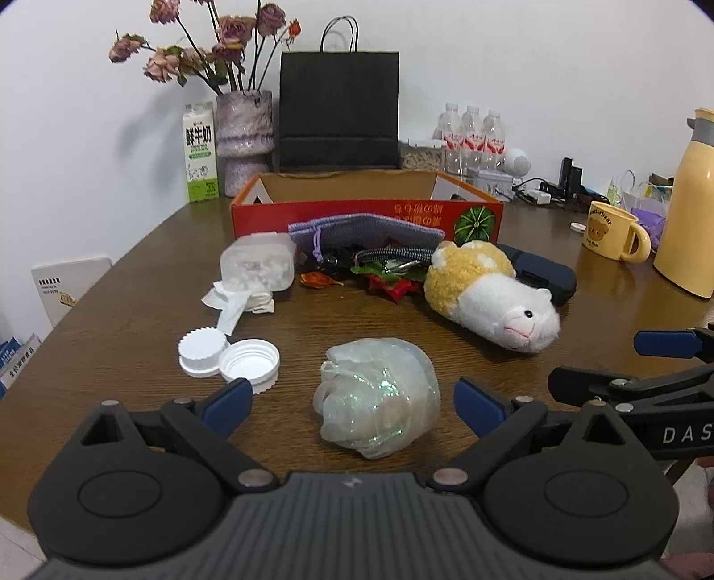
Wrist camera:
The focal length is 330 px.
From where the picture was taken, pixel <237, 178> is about 67.6 cm away.
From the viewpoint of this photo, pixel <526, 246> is 45.3 cm away.
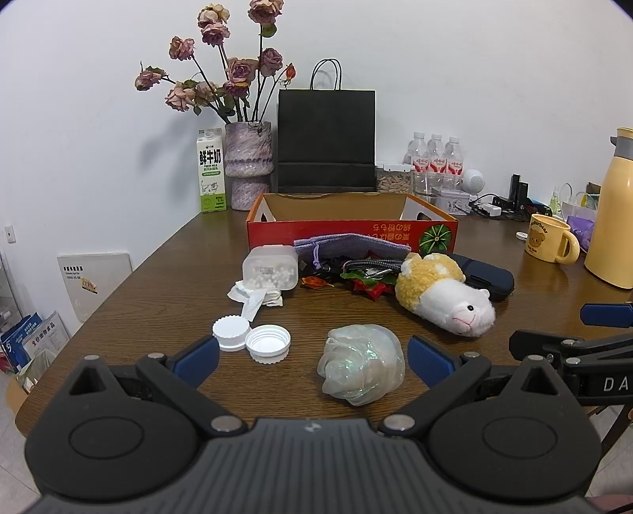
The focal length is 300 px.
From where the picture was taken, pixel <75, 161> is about 78.5 cm away.
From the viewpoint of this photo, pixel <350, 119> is 69.5 cm away.
